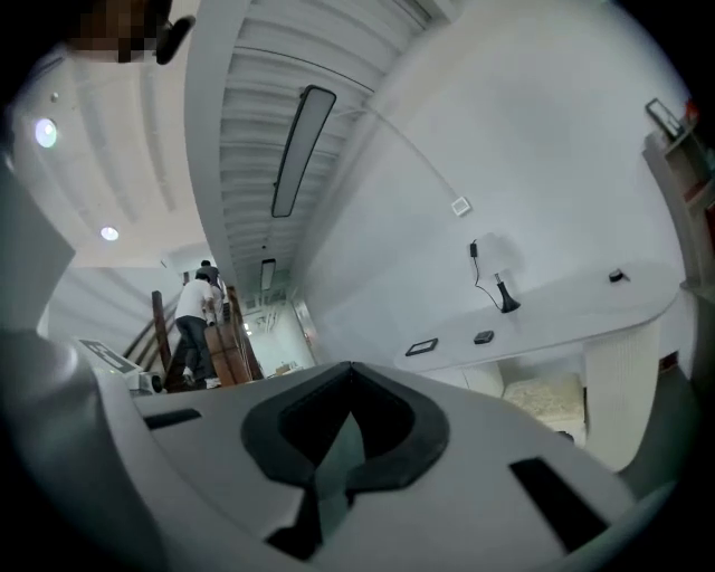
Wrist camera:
(1) Need the closer of the spot at column 261, row 303 and the spot at column 304, row 194 to the camera.
Solution: The spot at column 304, row 194.
(2) Need the closer of the spot at column 362, row 221 and the spot at column 246, row 303 to the camera.
Solution: The spot at column 362, row 221.
(3) Need the closer of the spot at column 241, row 203 and the spot at column 307, row 205 to the camera.
Solution: The spot at column 241, row 203.
(4) From where this photo was taken, how far away is the spot at column 303, row 293?
Solution: 3.25 meters.
